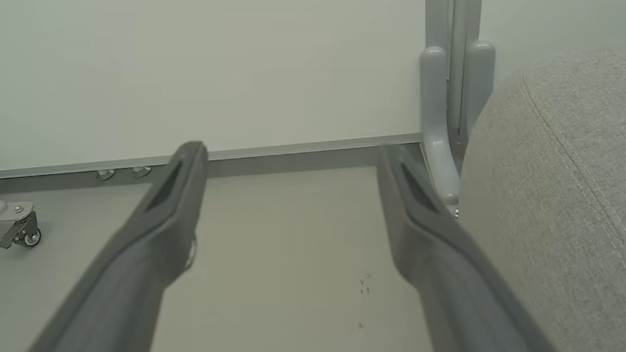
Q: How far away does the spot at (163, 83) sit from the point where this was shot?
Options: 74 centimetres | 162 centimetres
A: 74 centimetres
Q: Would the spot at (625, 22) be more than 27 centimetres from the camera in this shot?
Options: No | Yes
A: Yes
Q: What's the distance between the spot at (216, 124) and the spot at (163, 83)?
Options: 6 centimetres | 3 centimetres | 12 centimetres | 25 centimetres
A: 12 centimetres
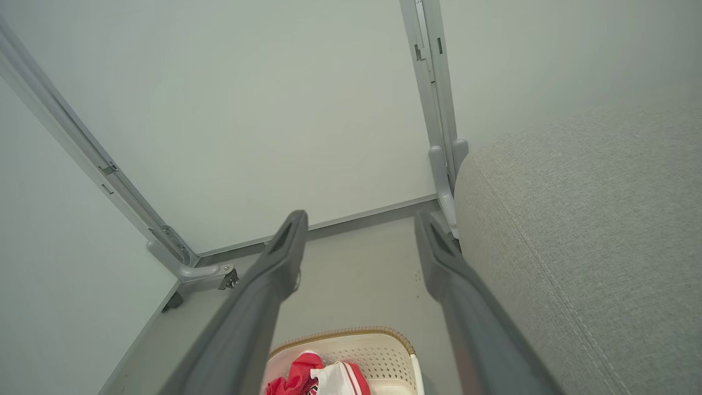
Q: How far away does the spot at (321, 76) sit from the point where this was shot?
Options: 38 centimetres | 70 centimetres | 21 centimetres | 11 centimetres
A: 70 centimetres
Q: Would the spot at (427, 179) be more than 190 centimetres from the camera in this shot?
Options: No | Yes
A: No
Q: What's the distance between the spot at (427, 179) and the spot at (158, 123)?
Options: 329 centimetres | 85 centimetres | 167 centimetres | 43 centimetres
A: 85 centimetres
